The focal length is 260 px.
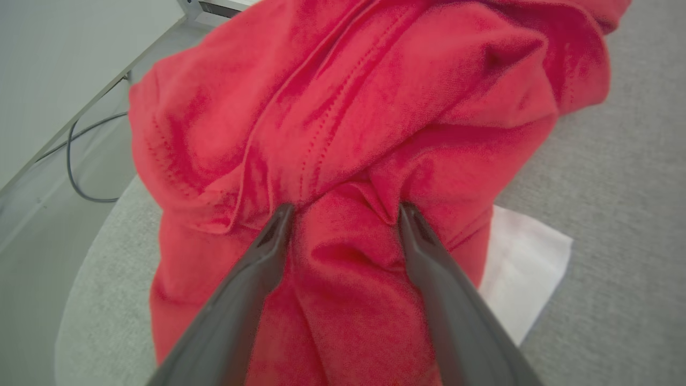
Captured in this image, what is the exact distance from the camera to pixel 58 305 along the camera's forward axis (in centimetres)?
43.4

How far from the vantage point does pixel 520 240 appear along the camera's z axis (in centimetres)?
10.4

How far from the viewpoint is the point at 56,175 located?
0.556 m

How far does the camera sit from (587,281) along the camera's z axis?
0.097 meters

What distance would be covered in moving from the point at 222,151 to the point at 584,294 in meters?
0.153

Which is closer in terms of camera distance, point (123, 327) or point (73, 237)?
point (123, 327)

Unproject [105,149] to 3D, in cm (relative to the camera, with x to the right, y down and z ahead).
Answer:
(-54.9, -12.7, 58.1)

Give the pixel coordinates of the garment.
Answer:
(375, 108)

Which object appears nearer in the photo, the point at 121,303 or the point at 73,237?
the point at 121,303

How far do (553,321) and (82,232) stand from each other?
71.7 centimetres

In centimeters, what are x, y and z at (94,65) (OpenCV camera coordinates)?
(-52.4, -29.5, 52.0)

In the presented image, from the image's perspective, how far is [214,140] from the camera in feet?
0.357

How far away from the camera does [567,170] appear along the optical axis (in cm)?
11.3

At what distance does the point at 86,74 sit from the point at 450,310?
0.781m

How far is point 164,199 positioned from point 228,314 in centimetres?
6.9

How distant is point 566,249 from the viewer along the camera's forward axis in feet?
0.333

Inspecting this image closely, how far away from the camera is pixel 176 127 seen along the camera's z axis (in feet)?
0.369

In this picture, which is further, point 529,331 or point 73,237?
point 73,237
